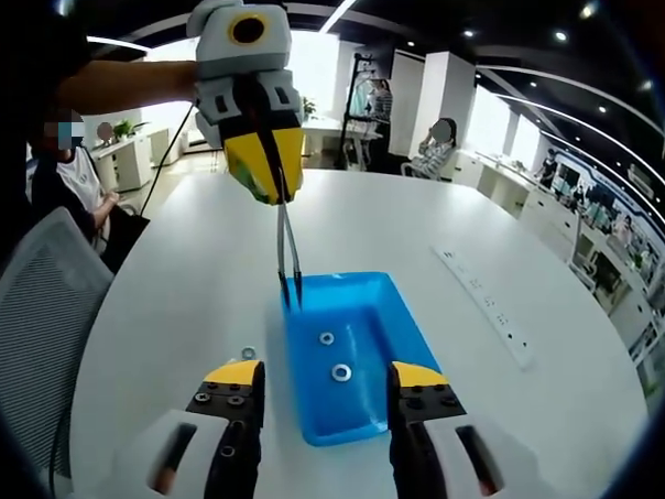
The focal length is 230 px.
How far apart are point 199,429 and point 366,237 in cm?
40.0

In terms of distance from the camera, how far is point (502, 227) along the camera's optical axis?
23.65 inches

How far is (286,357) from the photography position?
215 millimetres

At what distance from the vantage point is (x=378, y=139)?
218.8 cm

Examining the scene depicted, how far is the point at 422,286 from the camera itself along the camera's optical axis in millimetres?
331

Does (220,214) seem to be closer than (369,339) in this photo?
No

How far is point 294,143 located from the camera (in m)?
0.13

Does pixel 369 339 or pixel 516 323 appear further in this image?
pixel 516 323

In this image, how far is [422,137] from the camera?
144.07 inches

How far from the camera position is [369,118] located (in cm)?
166.3

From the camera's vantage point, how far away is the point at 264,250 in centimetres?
35.4

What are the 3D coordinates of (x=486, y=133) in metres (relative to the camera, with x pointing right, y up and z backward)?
(3.198, 2.446, -3.626)

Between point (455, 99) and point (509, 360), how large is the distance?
4444mm

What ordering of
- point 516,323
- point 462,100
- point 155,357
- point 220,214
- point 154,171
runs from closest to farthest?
1. point 155,357
2. point 516,323
3. point 220,214
4. point 154,171
5. point 462,100

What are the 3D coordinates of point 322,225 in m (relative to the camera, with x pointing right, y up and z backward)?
(-0.020, 0.046, -0.440)

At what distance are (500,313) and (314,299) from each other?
0.30 metres

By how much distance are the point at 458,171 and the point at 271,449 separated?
3.87 m

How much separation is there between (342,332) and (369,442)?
0.413 ft

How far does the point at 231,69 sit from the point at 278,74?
0.04 metres

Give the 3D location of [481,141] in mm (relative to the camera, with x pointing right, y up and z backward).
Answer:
(3076, 2261, -3700)

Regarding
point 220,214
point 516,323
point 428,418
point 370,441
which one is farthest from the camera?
point 220,214

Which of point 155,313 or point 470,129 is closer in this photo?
point 155,313

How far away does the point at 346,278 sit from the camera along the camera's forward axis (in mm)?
253
